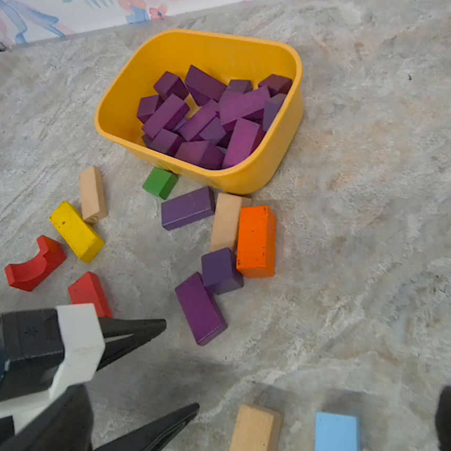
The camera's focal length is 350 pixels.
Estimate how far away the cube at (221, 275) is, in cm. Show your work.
True size ≈ 4.1 cm
Edge pixels: (214, 251), (227, 292)
Apparent size = √((227 − 214)² + (292 − 251)²) = 43 px
Depth = focal length × true size ÷ apparent size = 350 × 4.1 ÷ 43 = 33.4 cm
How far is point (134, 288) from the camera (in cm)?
41.3
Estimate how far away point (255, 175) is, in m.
0.374
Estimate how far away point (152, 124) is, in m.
0.465
